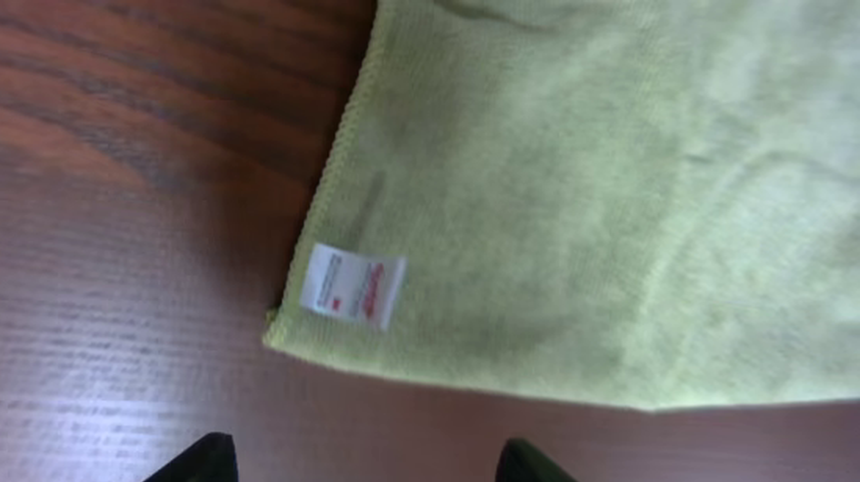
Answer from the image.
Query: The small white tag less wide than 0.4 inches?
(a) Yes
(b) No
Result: (b) No
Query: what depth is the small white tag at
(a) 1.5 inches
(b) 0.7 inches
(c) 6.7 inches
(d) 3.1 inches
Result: (c) 6.7 inches
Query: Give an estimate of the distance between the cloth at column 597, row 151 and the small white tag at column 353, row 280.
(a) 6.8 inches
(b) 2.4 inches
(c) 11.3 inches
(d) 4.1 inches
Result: (d) 4.1 inches
